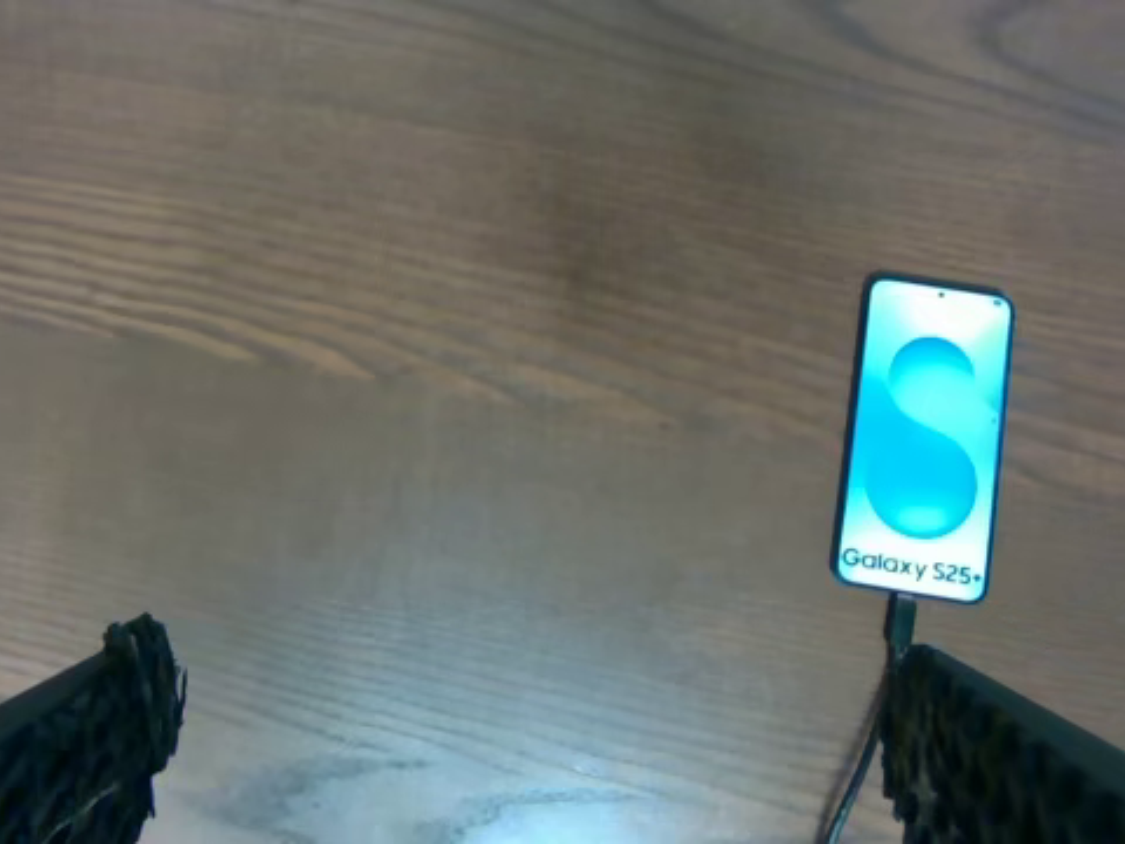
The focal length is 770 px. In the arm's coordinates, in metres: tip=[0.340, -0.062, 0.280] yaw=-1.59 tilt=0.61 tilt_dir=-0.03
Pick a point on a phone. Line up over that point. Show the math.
Phone: at (929, 395)
Spot straight below the gripper: (520, 576)
Offset right in the picture ≈ 0.203 m
Offset up in the picture ≈ 0.092 m
Picture right, in the arm's axes = (cos(yaw), sin(yaw)) = (cos(-1.59), sin(-1.59)) = (-0.019, -1.000)
Picture up, in the arm's axes = (-sin(yaw), cos(yaw)) = (1.000, -0.019)
Move = offset right * picture right + offset up * picture up = 0.203 * (-0.019, -1.000) + 0.092 * (1.000, -0.019) = (0.088, -0.205) m
Target = tip + move = (0.340, -0.062) + (0.088, -0.205) = (0.428, -0.267) m
Length of the move = sqrt(0.088^2 + (-0.205)^2) = 0.223 m
Lined up before the move (within 0.02 m)? 0.223 >= 0.02, so no
